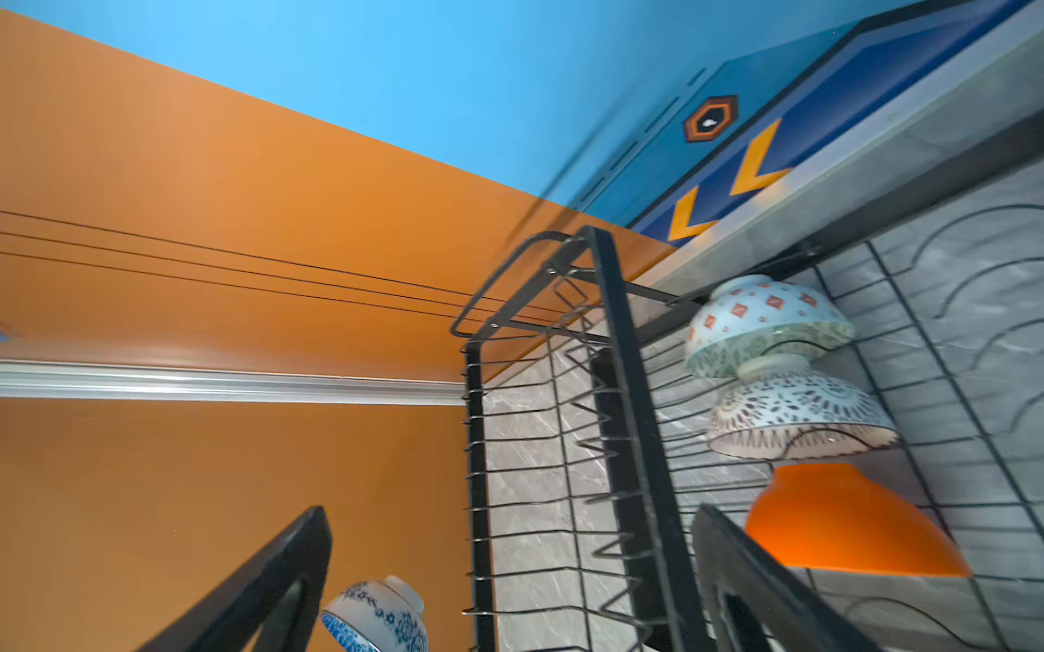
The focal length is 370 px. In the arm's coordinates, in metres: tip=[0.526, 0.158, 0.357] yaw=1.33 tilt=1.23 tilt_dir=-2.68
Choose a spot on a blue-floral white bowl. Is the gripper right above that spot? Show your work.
Blue-floral white bowl: at (371, 616)
Where the gripper would land: (937, 476)
Error right in the picture ≈ -0.310 m
Error up in the picture ≈ -0.113 m
Picture right, in the arm's axes = (cos(yaw), sin(yaw)) = (cos(1.33), sin(1.33)) = (0.238, 0.971)
Picture up, in the arm's axes = (-sin(yaw), cos(yaw)) = (-0.971, 0.238)
Move = error right · picture right + error up · picture up = -0.310 · (0.238, 0.971) + (-0.113) · (-0.971, 0.238) = (0.036, -0.328) m
Target = tip + move = (0.526, 0.158) + (0.036, -0.328) = (0.562, -0.170) m
Length of the move = √(0.036² + (-0.328)²) = 0.330 m
Lined up (within 0.02 m)? 0.330 ≥ 0.02, so no
